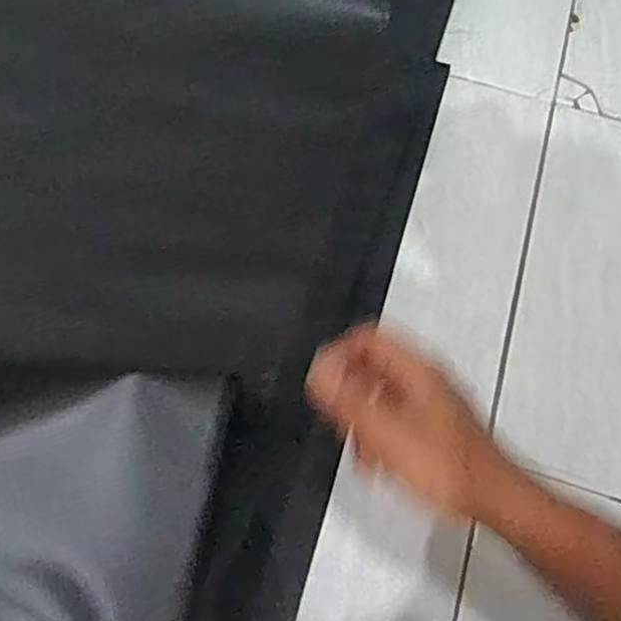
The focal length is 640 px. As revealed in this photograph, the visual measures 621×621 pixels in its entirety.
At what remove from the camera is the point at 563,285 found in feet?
2.077

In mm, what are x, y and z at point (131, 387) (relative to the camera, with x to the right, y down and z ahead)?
(-91, 38, 322)

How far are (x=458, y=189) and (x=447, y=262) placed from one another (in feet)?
0.281

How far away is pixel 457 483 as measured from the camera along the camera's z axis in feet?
1.100

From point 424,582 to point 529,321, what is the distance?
254 millimetres

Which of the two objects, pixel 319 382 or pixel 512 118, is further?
pixel 512 118

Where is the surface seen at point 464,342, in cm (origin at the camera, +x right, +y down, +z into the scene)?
(14.3, 2.8, 60.2)

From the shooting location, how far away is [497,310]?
0.619 metres

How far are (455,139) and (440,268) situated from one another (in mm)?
152

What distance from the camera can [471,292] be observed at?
621mm

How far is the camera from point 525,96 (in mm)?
700

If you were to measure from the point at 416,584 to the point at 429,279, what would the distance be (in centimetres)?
26.8

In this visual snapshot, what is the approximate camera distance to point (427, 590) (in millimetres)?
534

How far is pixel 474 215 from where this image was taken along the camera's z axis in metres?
0.652

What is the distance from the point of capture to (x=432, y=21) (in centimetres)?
73.6

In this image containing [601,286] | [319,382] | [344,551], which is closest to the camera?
[319,382]

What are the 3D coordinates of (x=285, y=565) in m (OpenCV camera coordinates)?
(-0.020, 0.200, 0.516)

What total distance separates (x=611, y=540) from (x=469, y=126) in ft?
1.519

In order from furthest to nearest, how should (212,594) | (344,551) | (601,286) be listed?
(601,286), (344,551), (212,594)

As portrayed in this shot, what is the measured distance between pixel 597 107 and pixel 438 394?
50.9 cm

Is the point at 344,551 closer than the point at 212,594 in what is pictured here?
No

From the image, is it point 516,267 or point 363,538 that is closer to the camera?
point 363,538

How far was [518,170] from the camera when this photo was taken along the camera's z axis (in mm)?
671
